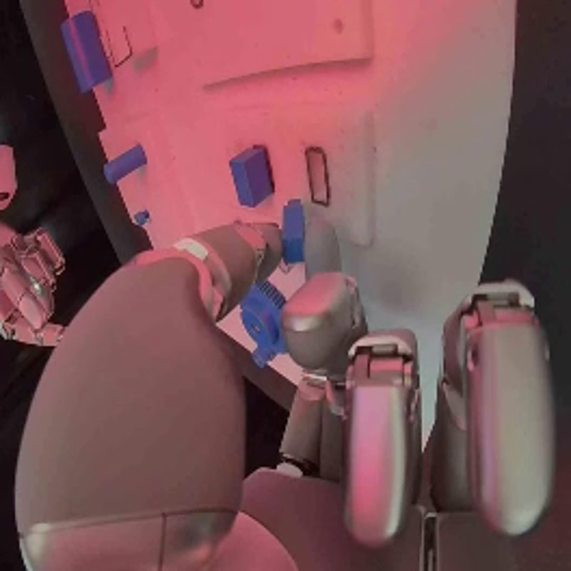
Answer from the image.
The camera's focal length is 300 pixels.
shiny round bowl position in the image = Not in the image
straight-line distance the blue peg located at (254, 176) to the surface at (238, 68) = 4.5 centimeters
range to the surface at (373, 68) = 10.1 centimeters
